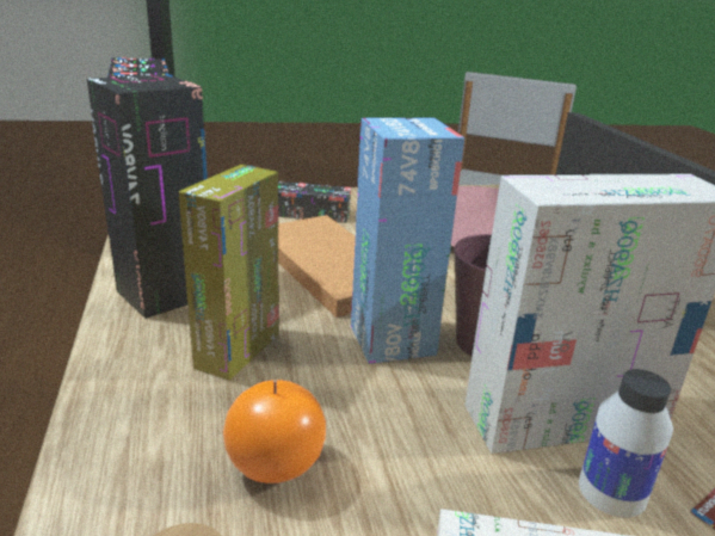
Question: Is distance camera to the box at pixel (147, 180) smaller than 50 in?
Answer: Yes.

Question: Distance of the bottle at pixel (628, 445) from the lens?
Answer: ~15.3 in.

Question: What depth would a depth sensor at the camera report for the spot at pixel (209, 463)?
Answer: ~17.5 in.

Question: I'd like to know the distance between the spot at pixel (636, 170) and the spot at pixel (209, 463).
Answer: ~28.4 in.

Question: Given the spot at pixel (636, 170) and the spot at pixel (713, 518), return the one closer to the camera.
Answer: The spot at pixel (713, 518).

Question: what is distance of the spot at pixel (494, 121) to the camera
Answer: ~94.2 in.

